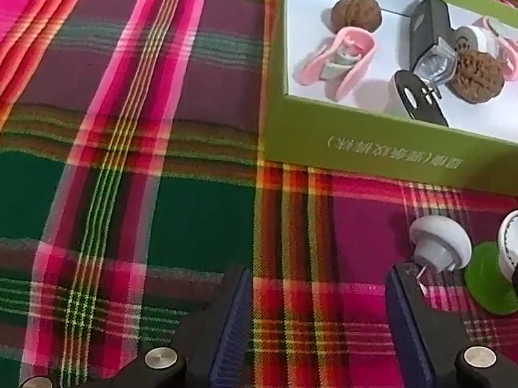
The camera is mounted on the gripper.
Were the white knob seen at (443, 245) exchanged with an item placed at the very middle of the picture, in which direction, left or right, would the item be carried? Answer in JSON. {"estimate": "right"}
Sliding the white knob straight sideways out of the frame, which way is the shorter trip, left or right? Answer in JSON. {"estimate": "right"}
